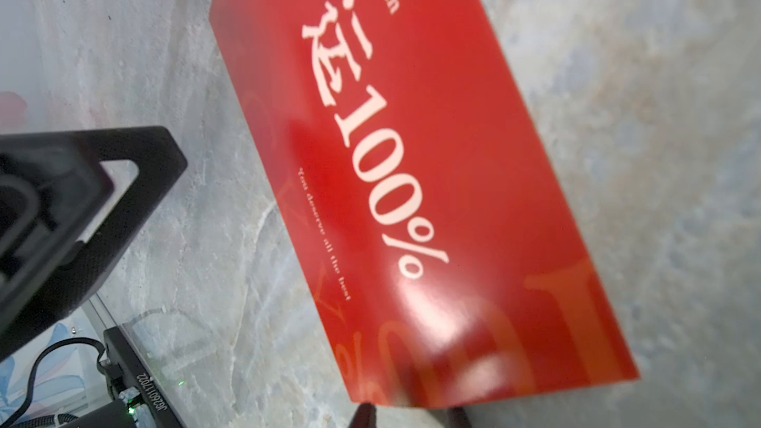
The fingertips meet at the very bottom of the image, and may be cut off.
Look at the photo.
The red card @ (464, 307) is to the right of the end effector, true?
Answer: yes
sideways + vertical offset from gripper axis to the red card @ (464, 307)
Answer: 11 mm to the right and 31 mm up
